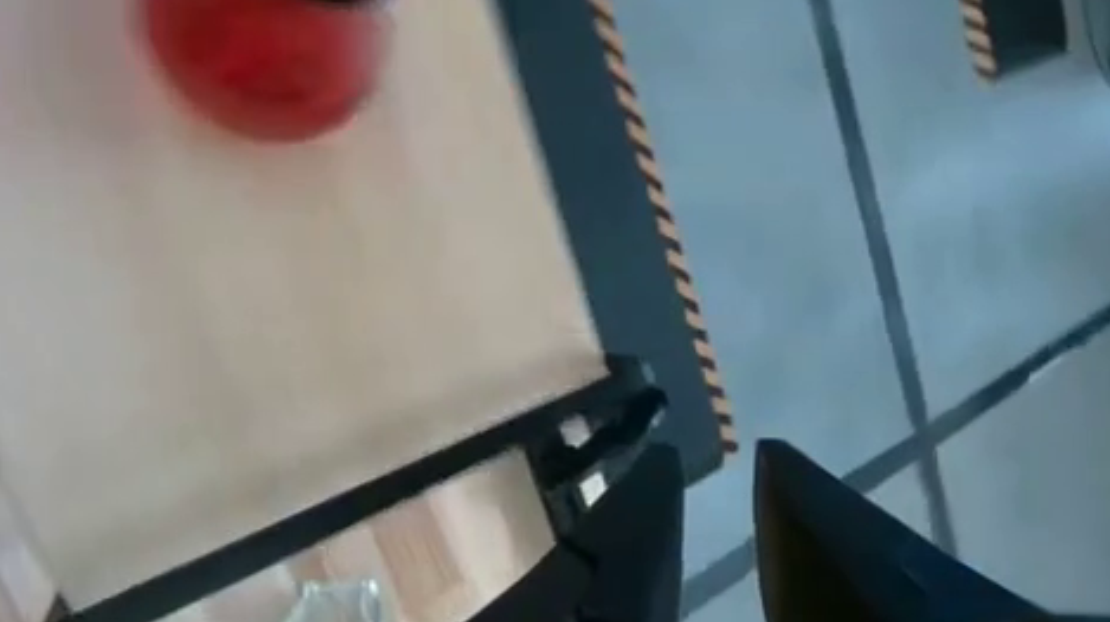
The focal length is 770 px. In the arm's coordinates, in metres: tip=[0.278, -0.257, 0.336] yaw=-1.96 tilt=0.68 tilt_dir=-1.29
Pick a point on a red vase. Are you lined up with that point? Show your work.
Red vase: pixel (214, 13)
Spot straight below the gripper: (385, 412)
Gap right in the image ≈ -0.059 m
Gap up in the image ≈ 0.110 m
Image right, in the arm's axes = (cos(yaw), sin(yaw)) = (cos(-1.96), sin(-1.96)) = (-0.379, -0.925)
Image up, in the arm's axes = (-sin(yaw), cos(yaw)) = (0.925, -0.379)
Move = gap right × image right + gap up × image up = -0.059 × (-0.379, -0.925) + 0.110 × (0.925, -0.379) = (0.124, 0.013) m
Target = tip + move = (0.278, -0.257) + (0.124, 0.013) = (0.402, -0.244) m
Length of the move = √(0.124² + 0.013²) = 0.125 m
Lined up (within 0.02 m)? 0.125 ≥ 0.02, so no
